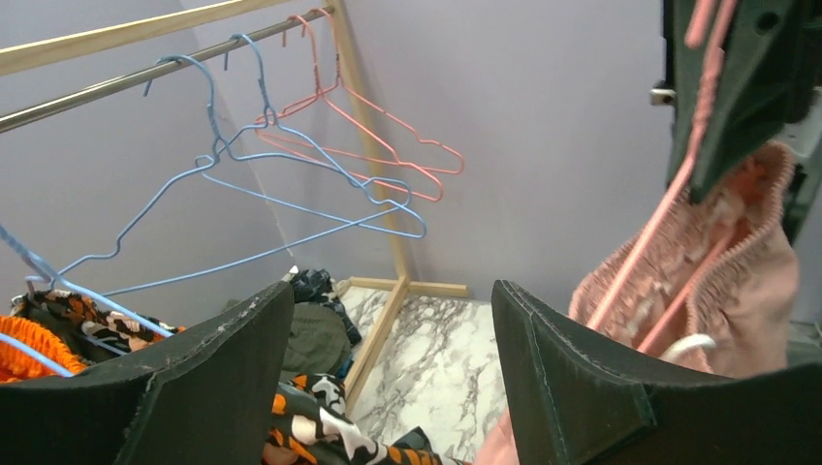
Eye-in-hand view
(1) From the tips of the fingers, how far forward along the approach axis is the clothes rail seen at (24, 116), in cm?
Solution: Close to 16.2 centimeters.
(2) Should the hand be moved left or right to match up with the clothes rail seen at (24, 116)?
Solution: Left!
